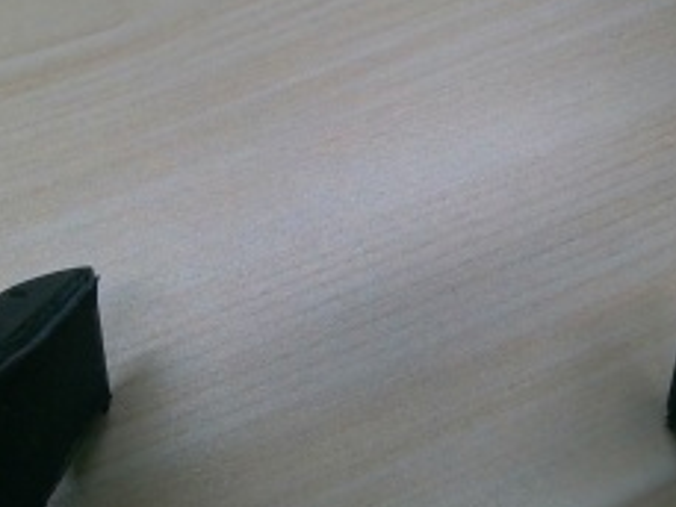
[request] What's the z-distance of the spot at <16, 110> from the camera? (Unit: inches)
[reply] 5.0 inches
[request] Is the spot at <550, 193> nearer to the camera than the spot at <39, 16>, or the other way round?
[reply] the spot at <550, 193>
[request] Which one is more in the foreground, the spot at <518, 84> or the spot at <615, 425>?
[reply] the spot at <615, 425>
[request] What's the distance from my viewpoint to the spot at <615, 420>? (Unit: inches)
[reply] 3.9 inches
